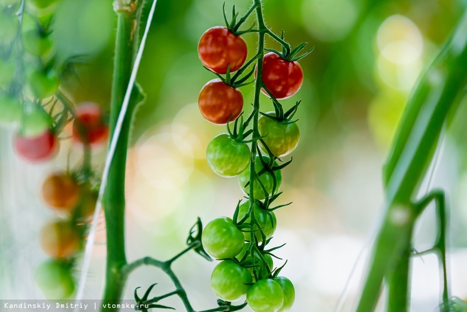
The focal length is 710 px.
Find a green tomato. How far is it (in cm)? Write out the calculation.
Pixel: (263, 179)
Edges: (239, 182), (281, 178)
Span in the image = sqrt((281 - 239)^2 + (182 - 178)^2) = 42 px
Physical span: about 2.5 cm
Distance from the camera = focal length * physical span / span in the image = 710 * 2.5 / 42 = 42.3 cm
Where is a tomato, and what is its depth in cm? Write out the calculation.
Pixel: (221, 49)
Edges: (199, 39), (244, 60)
Span in the image = sqrt((244 - 199)^2 + (60 - 39)^2) = 50 px
Physical span: about 2.8 cm
Distance from the camera = focal length * physical span / span in the image = 710 * 2.8 / 50 = 39.8 cm
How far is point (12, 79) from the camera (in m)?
0.514
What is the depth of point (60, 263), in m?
0.545
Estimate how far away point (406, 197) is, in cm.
39.1
